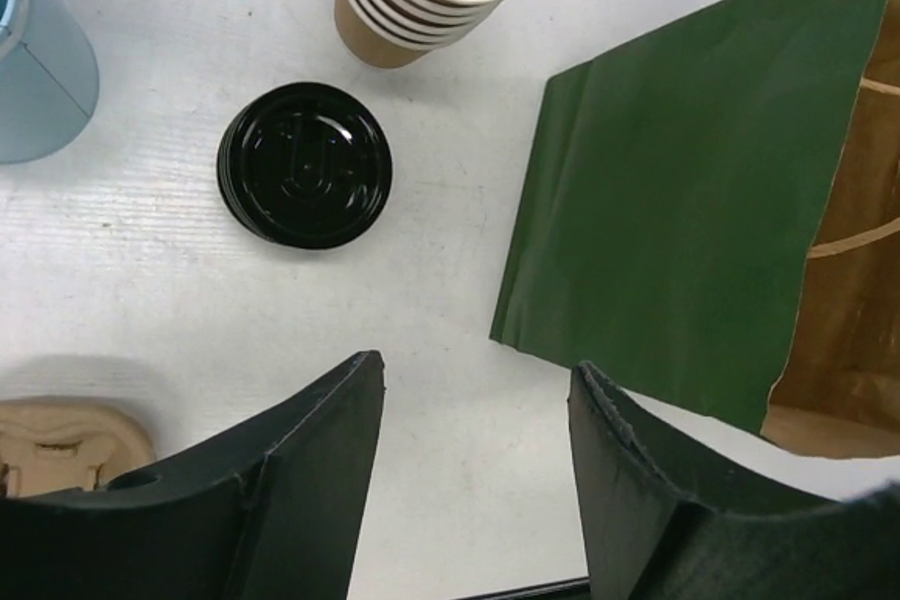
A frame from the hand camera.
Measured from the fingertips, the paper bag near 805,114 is 18.4 centimeters away.
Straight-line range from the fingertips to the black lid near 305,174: 23.5 centimeters.
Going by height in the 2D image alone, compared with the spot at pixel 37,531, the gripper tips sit higher.
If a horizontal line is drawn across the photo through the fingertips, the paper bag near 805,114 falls above it.
